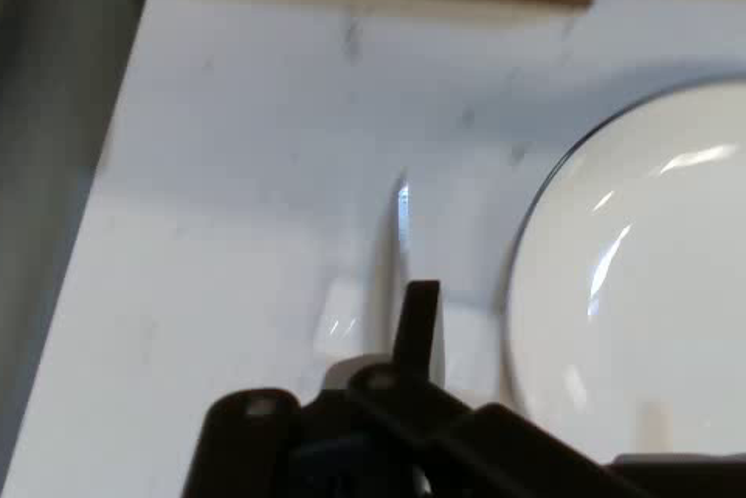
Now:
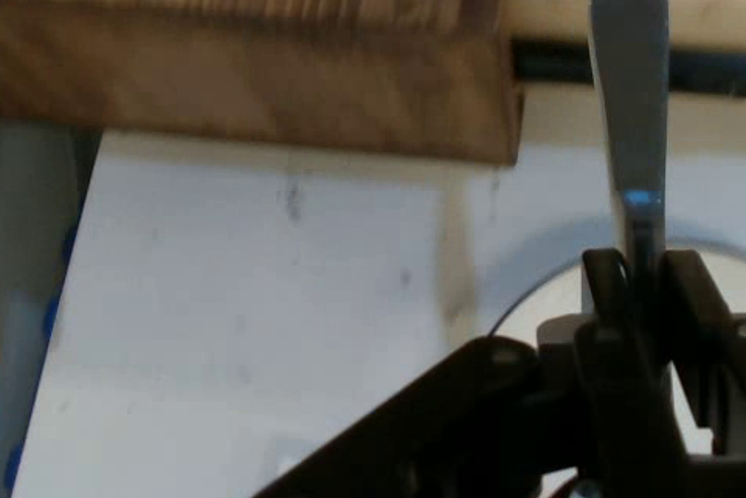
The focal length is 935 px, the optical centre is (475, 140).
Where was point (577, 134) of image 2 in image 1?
out of view
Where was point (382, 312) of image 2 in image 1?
[441, 156]
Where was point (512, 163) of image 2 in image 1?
[589, 4]
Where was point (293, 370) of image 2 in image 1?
[346, 211]
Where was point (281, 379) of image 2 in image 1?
[333, 220]
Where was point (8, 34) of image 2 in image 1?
out of view
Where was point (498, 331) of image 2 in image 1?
[560, 173]
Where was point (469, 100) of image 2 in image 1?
out of view
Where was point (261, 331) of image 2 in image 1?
[314, 170]
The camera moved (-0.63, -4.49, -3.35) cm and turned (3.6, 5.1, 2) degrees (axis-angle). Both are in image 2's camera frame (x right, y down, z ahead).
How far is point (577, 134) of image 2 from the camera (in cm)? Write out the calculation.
Same point in image 1: out of view, so can't triangulate
Depth ≈ 43.7 cm
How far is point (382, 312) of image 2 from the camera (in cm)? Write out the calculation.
Same point in image 1: (441, 156)
Lens distortion: small
With the camera's turn undone = (441, 156) rotated by (-3.6, -5.1, -2) degrees = (359, 218)
Parallax in y = 218 - 312 = -94 px
Pixels from centre = 218 - 140 = 78 px
Depth = (focal length * move down - pixels from centre * move ahead) / parallax = (935 * (-4.49) - 78 * (-3.35)) / (-94) = (-4198.15 - (-261.3)) / (-94) = -3936.85 / (-94) = 41.9 cm
